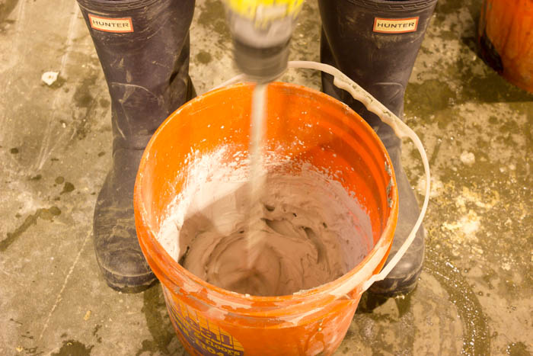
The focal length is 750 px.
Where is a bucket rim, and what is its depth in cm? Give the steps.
Pixel: (248, 301)
Edges: (136, 226), (390, 248)
Span in the image = sqrt((390 - 136)^2 + (248 - 226)^2) = 255 px
Actual span ≈ 27.8 cm
Distance from the camera = focal length * actual span / span in the image = 750 * 27.8 / 255 = 81.8 cm
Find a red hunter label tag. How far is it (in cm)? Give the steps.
Pixel: (111, 24)
Edges: (89, 21), (132, 27)
Span in the image = sqrt((132 - 89)^2 + (27 - 21)^2) = 43 px
Actual span ≈ 5.6 cm
Distance from the camera = focal length * actual span / span in the image = 750 * 5.6 / 43 = 97.7 cm
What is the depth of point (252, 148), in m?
1.062
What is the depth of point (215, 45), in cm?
140.1
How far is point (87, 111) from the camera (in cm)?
129.3
